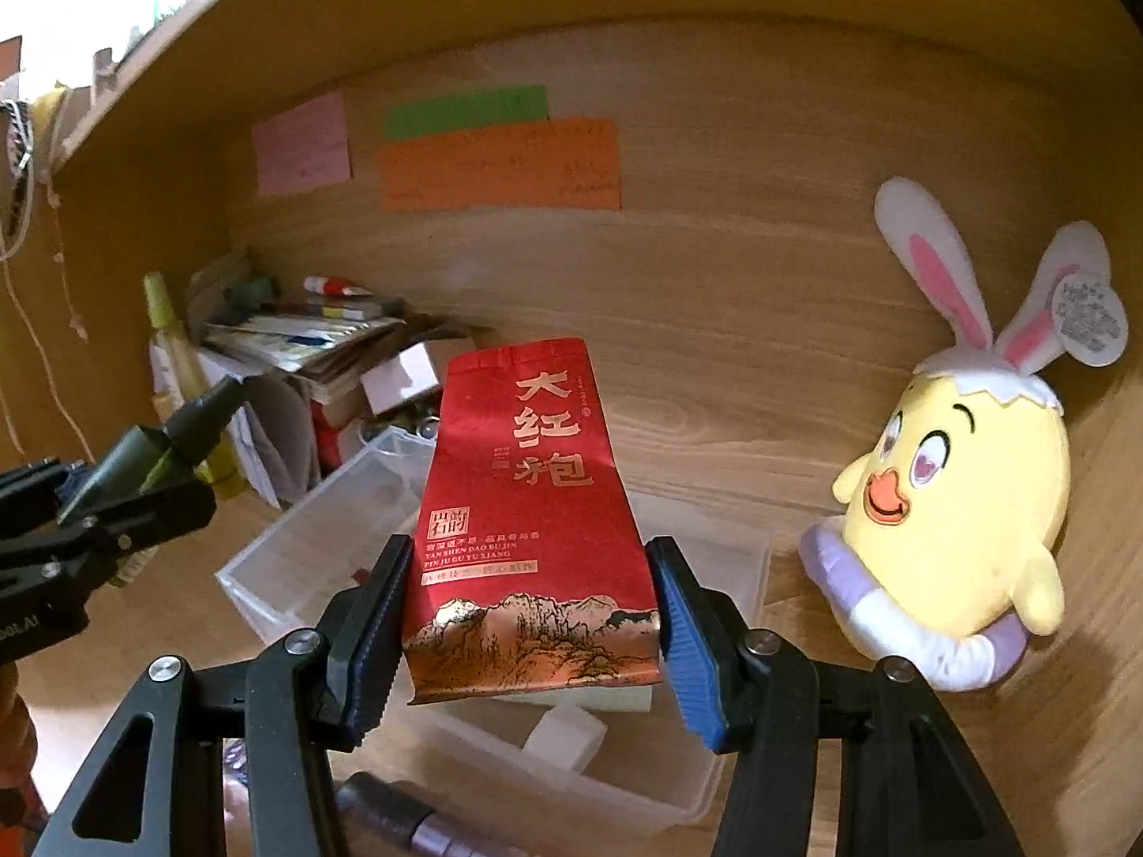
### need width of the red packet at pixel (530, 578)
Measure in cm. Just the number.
5.3

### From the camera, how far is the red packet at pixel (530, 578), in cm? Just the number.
10.2

